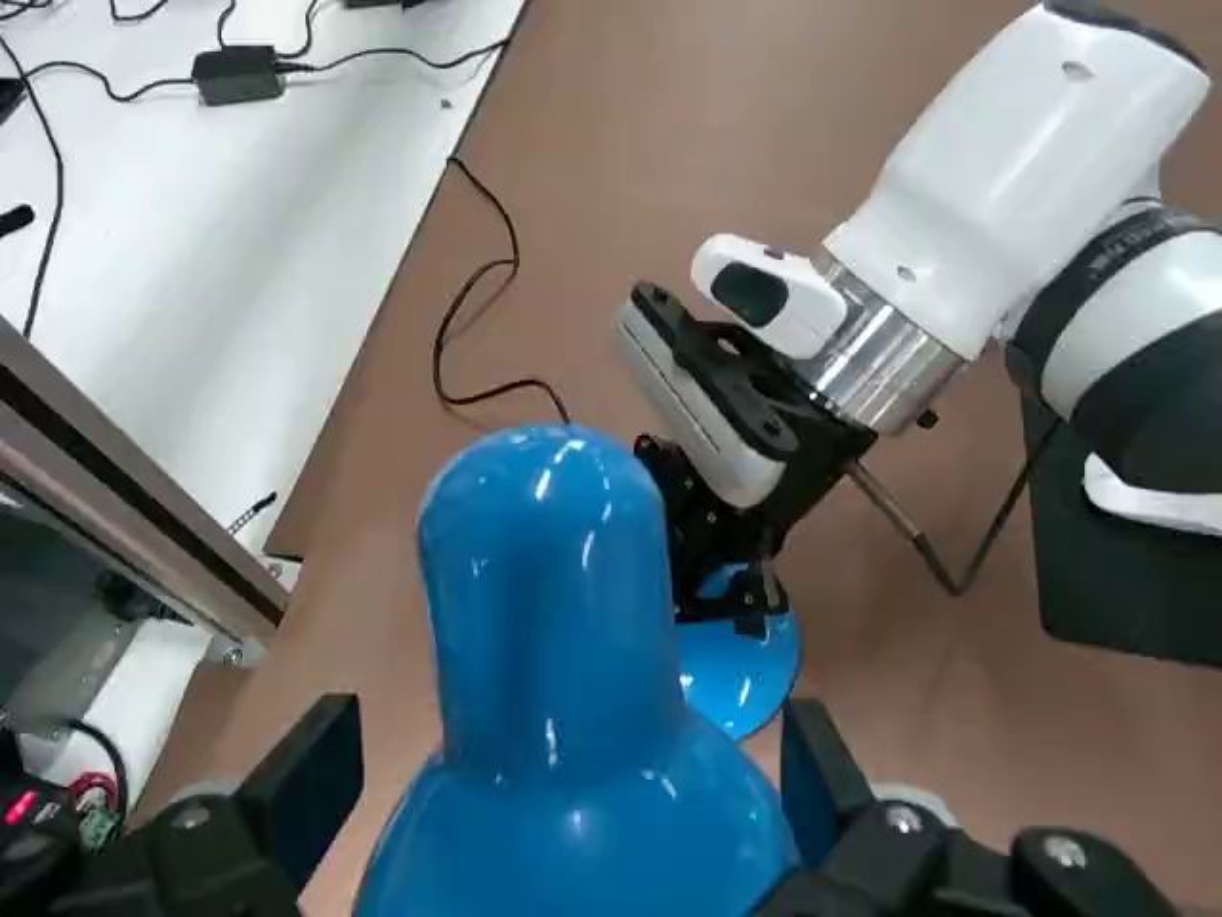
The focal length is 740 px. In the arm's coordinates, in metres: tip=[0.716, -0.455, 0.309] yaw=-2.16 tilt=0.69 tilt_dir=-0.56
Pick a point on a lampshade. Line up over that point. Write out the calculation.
Lampshade: at (562, 629)
Spot straight below the gripper: (575, 709)
Offset right in the picture: about 0.001 m
Offset up in the picture: about 0.006 m
Picture right, in the arm's axes = (cos(yaw), sin(yaw)) = (cos(-2.16), sin(-2.16)) = (-0.556, -0.831)
Picture up, in the arm's axes = (-sin(yaw), cos(yaw)) = (0.831, -0.556)
Move = offset right * picture right + offset up * picture up = 0.001 * (-0.556, -0.831) + 0.006 * (0.831, -0.556) = (0.004, -0.004) m
New position = tip + move = (0.716, -0.455) + (0.004, -0.004) = (0.720, -0.459) m
Length of the move = sqrt(0.004^2 + (-0.004)^2) = 0.006 m
Lined up before moving (within 0.02 m)? 0.006 < 0.02, so yes
